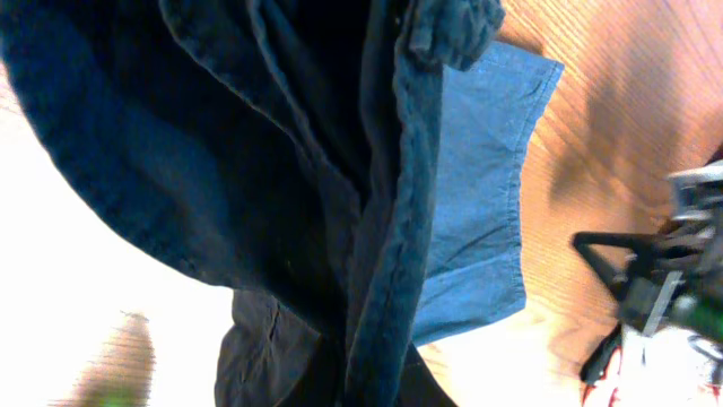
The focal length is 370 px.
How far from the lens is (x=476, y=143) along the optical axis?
1.127 feet

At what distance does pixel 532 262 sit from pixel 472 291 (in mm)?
92

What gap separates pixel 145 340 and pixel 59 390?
0.06m

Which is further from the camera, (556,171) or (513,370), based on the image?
(513,370)

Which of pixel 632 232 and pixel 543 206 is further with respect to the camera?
pixel 632 232

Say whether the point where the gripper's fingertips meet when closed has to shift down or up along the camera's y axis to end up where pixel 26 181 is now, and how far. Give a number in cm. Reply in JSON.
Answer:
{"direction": "up", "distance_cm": 4.8}

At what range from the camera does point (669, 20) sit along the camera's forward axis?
414 mm

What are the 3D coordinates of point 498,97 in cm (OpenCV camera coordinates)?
(12.4, -9.8, 33.7)

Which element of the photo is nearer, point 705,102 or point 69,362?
point 69,362

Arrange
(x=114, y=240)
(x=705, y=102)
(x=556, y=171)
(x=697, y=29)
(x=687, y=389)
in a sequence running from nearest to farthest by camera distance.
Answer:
(x=114, y=240), (x=556, y=171), (x=697, y=29), (x=705, y=102), (x=687, y=389)

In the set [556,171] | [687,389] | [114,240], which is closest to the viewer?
[114,240]

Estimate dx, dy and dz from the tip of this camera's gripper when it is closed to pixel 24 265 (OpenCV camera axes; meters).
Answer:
(-0.218, 0.005, 0.138)

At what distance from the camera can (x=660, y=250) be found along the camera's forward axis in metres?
0.29

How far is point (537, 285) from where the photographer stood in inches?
17.60

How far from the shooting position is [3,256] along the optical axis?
22.8cm

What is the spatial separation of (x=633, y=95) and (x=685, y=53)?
0.10 m

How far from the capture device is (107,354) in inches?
10.56

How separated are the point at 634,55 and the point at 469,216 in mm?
270

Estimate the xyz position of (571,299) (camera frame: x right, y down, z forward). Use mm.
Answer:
(276, 126, 486)

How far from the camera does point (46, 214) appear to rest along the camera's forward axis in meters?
0.23

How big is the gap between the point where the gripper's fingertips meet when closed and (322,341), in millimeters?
20

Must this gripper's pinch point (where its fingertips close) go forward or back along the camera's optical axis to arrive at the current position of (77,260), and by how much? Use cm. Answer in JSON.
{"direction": "forward", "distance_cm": 14.9}

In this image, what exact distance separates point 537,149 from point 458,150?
11.0cm

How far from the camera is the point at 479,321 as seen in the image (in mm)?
420

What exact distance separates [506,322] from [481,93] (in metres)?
0.28

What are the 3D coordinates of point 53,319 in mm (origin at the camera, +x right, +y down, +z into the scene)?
(-212, 79, 248)

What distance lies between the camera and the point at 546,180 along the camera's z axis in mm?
405
